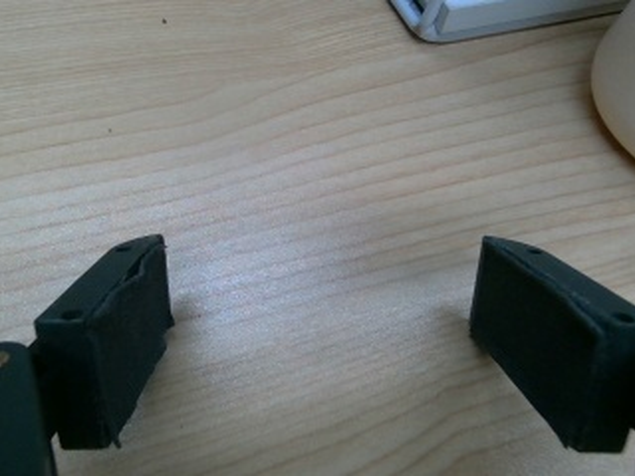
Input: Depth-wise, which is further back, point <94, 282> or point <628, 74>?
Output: That would be point <628, 74>.
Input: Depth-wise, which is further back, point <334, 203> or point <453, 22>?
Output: That would be point <453, 22>.
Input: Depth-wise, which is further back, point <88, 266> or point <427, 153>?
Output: That would be point <427, 153>.
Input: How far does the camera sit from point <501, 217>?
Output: 4.9 in or so.
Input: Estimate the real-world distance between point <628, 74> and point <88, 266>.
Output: About 6.2 in, straight-line.
